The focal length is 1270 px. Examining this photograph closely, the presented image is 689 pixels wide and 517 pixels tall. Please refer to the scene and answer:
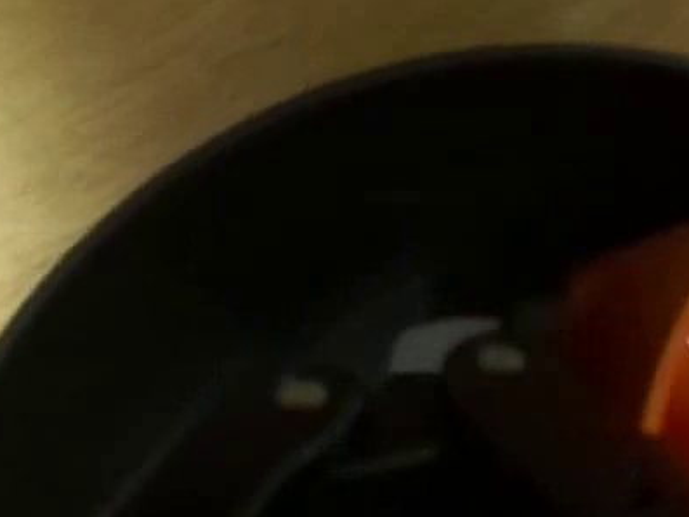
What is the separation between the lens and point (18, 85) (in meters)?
0.230

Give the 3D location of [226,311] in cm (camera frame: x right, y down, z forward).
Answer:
(-1.9, 0.8, 21.4)

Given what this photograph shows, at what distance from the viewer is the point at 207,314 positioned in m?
0.212

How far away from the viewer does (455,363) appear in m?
0.125

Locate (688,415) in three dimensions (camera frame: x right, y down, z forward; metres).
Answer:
(0.058, 0.027, 0.213)

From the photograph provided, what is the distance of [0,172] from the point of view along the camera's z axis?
23.3 cm

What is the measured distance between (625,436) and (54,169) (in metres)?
0.151

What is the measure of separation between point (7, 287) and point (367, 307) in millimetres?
64

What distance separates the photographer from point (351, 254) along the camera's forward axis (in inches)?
8.40

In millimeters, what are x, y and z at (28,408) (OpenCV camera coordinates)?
(-45, 22, 198)

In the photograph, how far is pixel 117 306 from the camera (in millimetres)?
199

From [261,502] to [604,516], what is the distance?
0.028 m

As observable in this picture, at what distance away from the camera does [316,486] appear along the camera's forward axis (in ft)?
0.363

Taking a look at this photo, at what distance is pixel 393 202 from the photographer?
0.204 meters

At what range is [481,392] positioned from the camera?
0.393 feet
